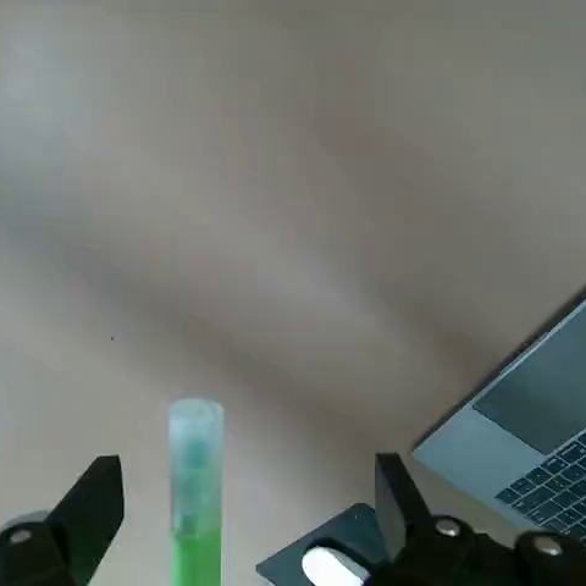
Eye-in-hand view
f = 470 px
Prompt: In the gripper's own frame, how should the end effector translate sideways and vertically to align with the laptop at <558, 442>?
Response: Right: 0.258 metres / down: 0.108 metres.

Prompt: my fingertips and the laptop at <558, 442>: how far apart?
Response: 0.378 metres.

